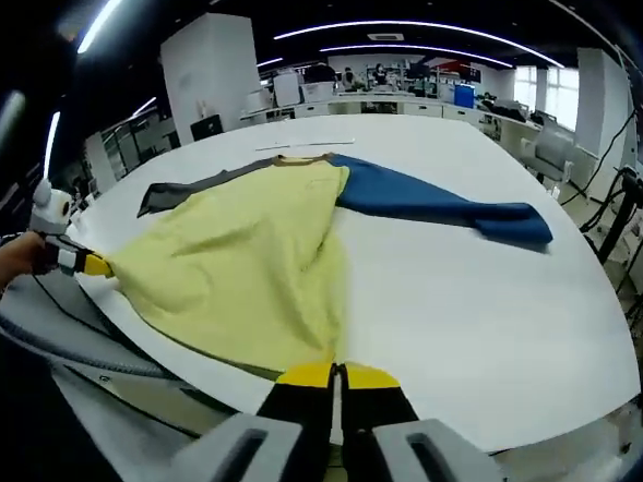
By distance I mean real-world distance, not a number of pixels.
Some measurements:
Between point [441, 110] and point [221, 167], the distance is 85.7 in.
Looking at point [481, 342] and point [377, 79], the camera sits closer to point [481, 342].
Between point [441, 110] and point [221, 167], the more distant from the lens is point [441, 110].
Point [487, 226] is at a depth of 8.2 in.
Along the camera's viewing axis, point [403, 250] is 8.3 in out.
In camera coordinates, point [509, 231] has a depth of 7.8 in.
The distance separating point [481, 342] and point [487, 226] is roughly 5.6 in.
